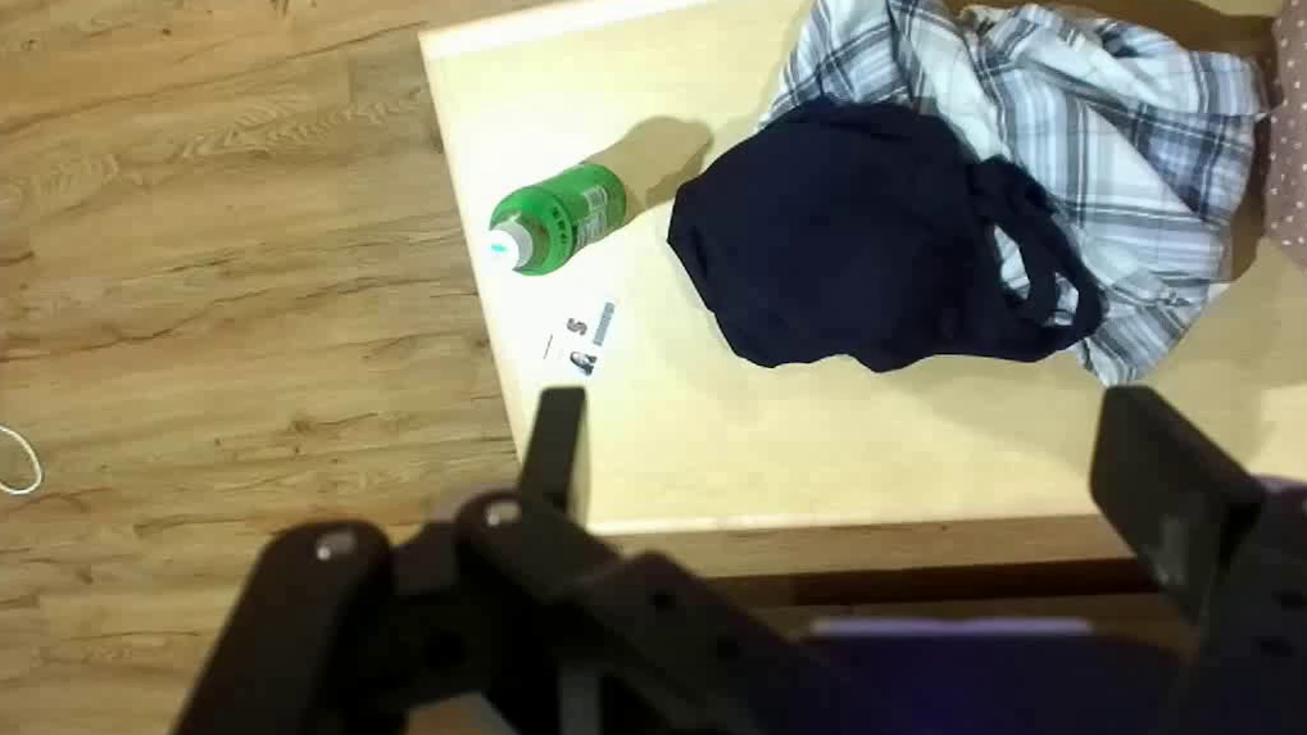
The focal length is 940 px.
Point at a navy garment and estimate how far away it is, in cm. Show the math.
Position in the image: (845, 240)
Opposite edges: (670, 226), (1072, 245)
Size in pixels = sqrt((1072 - 670)^2 + (245 - 226)^2) = 402 px
True size ≈ 31.1 cm
Distance from the camera = focal length * true size / size in pixels = 940 * 31.1 / 402 = 72.7 cm
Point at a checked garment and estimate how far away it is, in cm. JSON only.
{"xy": [1142, 137], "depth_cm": 63.7}
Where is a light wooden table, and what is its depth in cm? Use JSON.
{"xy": [717, 418], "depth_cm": 86.9}
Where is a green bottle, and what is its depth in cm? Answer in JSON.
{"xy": [563, 214], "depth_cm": 68.7}
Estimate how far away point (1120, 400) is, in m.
0.154
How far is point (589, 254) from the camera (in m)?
0.861
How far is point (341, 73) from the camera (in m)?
1.350
